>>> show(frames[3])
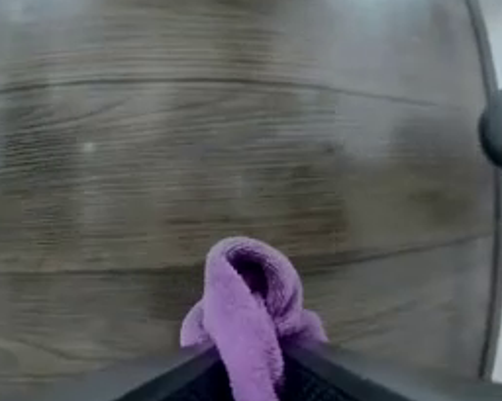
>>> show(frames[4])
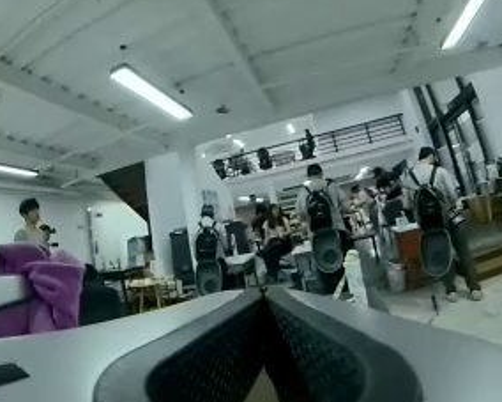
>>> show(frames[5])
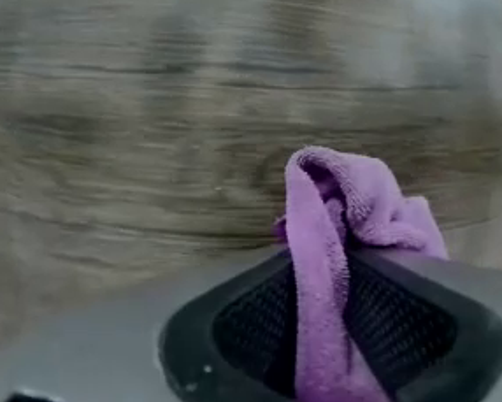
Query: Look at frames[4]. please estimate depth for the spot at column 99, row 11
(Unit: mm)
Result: 1548 millimetres.
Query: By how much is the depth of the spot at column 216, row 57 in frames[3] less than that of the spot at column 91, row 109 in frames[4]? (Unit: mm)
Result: 2645 millimetres.
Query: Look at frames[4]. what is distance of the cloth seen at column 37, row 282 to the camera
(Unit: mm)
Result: 202 millimetres.
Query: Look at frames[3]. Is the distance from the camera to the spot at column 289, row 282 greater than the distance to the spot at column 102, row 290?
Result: Nope.
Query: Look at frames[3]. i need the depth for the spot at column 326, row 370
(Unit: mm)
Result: 80 millimetres.
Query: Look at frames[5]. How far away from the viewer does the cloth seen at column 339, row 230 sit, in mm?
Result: 99 millimetres.
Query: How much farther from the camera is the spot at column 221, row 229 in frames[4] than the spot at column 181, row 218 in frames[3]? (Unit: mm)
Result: 3557 millimetres.
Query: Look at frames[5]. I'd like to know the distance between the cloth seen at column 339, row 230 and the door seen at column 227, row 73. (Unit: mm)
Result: 84 millimetres.
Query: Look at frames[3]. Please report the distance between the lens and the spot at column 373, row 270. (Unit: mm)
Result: 176 millimetres.
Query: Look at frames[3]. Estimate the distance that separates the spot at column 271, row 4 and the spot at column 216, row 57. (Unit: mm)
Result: 52 millimetres.
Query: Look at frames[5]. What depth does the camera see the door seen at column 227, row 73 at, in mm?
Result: 112 millimetres.
